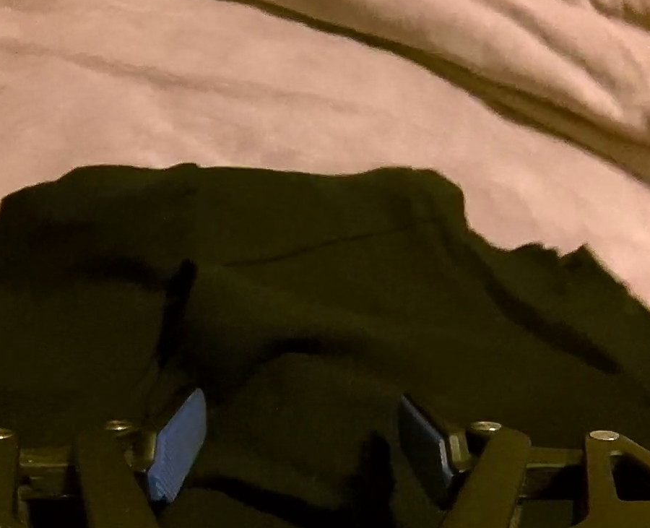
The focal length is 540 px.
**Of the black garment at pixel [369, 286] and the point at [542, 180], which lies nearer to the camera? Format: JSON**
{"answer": "black garment at pixel [369, 286]"}

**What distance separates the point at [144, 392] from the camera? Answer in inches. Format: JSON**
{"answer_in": 6.2}

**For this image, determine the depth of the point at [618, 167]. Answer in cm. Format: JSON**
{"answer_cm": 53.2}

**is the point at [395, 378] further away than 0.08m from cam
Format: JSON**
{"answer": true}

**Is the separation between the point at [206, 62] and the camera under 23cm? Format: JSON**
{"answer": false}

